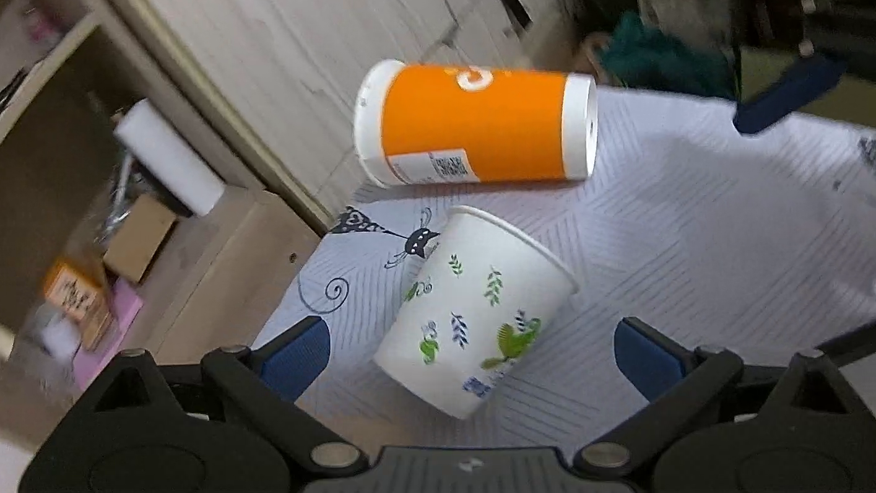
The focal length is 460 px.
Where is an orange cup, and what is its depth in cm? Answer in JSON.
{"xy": [425, 122], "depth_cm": 26.3}
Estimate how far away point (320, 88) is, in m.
0.55
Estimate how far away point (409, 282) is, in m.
0.28
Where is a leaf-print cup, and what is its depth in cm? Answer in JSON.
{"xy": [484, 296], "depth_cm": 18.8}
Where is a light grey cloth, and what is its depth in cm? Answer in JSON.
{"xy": [766, 246], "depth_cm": 20.7}
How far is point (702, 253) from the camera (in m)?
0.22
